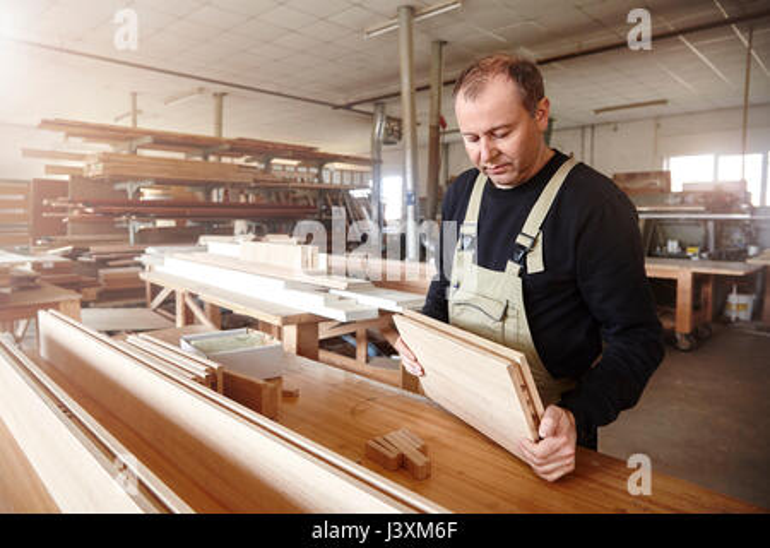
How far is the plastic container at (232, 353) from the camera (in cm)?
166.8
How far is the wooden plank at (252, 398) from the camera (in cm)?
136.0
